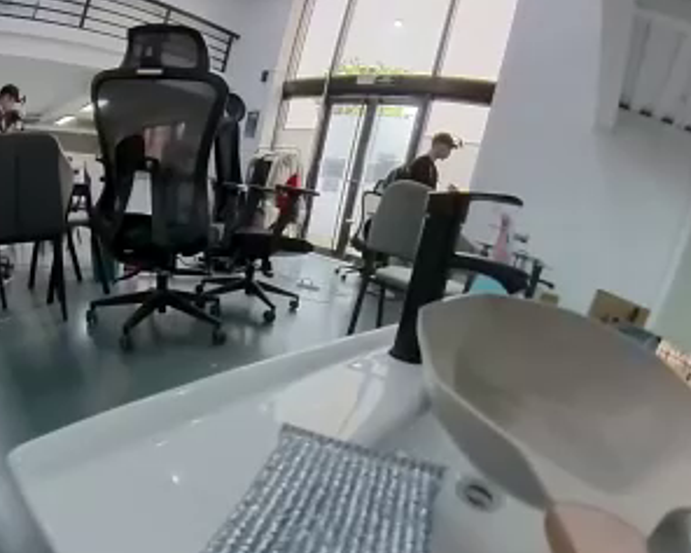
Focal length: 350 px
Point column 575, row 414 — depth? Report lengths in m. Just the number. 0.33
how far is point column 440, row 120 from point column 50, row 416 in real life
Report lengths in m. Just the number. 5.04
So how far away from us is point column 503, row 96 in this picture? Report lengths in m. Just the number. 4.01
